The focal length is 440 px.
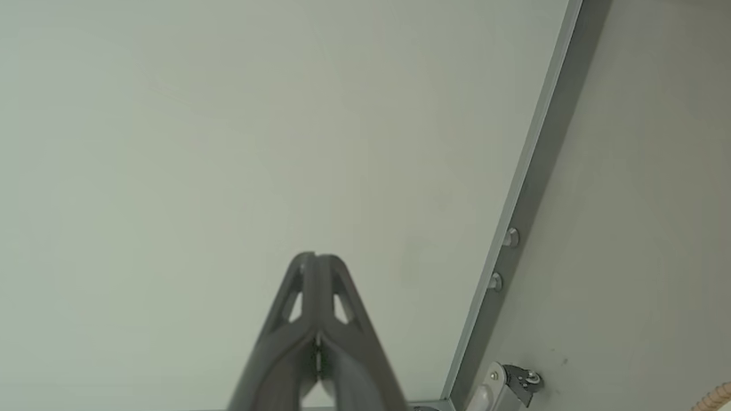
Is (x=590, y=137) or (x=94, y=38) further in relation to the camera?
(x=590, y=137)

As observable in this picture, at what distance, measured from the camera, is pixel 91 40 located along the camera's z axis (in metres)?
0.517

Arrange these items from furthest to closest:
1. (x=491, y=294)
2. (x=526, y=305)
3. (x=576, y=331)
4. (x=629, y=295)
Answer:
(x=491, y=294) > (x=526, y=305) > (x=576, y=331) > (x=629, y=295)

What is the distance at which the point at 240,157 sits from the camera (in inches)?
24.87

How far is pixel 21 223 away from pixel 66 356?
27.3 centimetres

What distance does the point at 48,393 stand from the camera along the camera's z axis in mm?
730

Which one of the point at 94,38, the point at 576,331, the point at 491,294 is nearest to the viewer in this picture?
the point at 94,38

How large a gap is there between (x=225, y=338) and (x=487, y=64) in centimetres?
62.4

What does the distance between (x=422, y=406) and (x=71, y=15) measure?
3.077ft

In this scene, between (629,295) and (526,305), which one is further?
(526,305)

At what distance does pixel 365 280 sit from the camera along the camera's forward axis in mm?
780

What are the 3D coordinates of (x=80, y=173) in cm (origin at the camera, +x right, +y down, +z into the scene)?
(-40.8, -4.7, 57.9)

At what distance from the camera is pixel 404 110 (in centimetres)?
66.1

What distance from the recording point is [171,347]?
747 millimetres

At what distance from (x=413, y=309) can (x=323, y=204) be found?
0.938 feet

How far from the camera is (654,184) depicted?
0.597 metres

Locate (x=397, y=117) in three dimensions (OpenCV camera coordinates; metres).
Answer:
(0.044, -0.127, 0.663)

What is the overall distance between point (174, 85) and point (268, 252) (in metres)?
0.295

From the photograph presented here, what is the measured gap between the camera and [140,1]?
516mm

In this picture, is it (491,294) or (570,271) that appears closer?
(570,271)

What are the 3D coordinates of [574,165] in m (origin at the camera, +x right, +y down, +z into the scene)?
(0.322, -0.062, 0.738)

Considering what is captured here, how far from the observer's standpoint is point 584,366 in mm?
690

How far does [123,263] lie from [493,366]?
0.649 meters
